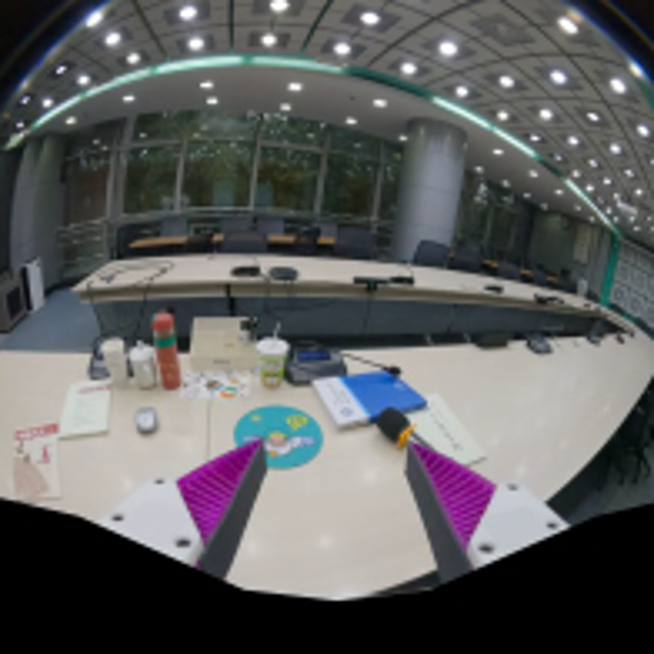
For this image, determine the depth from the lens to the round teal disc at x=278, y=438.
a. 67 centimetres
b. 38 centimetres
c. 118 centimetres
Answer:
a.
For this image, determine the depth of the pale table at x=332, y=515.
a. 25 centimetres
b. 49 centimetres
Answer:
b.
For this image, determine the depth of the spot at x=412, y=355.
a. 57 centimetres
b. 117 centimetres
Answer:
b.
